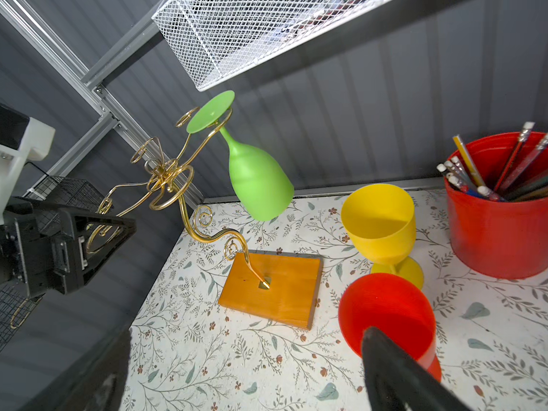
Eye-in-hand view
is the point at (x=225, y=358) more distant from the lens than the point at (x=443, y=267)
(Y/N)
Y
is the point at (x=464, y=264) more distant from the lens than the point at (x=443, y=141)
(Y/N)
N
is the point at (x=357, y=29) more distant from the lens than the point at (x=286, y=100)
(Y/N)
N
